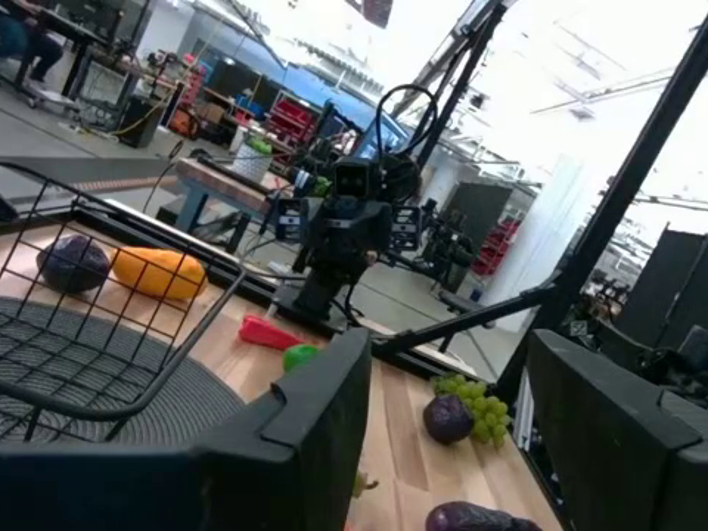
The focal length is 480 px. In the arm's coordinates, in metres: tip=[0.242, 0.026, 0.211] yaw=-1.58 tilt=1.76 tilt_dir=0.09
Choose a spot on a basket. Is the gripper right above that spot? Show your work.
Basket: at (59, 360)
Spot straight below the gripper: below the picture
Error right in the picture ~ -0.226 m
Error up in the picture ~ 0.265 m
Picture right, in the arm's axes = (cos(yaw), sin(yaw)) = (cos(-1.58), sin(-1.58)) = (-0.009, -1.000)
Picture up, in the arm's axes = (-sin(yaw), cos(yaw)) = (1.000, -0.009)
Move = error right * picture right + error up * picture up = -0.226 * (-0.009, -1.000) + 0.265 * (1.000, -0.009) = (0.267, 0.224) m
Goal = tip + move = (0.242, 0.026) + (0.267, 0.224) = (0.509, 0.250) m
Length of the move = sqrt(0.267**2 + 0.224**2) = 0.349 m
Lined up (within 0.02 m)? 0.349 >= 0.02, so no
